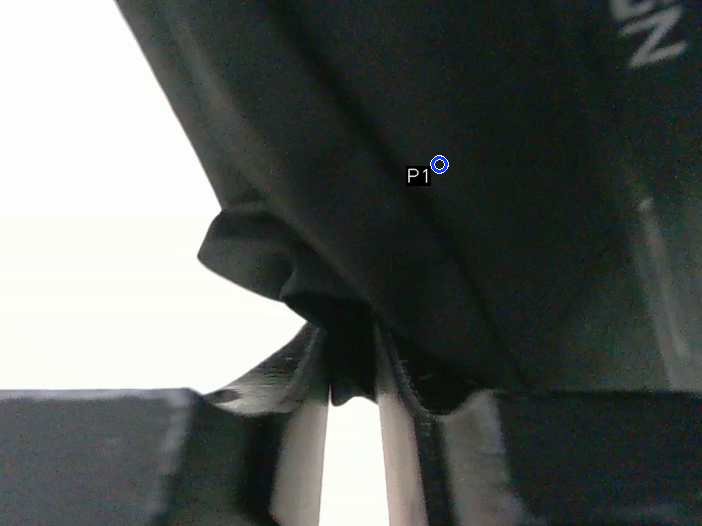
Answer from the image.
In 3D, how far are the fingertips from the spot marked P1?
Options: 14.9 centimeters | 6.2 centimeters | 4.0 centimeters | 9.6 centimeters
6.2 centimeters
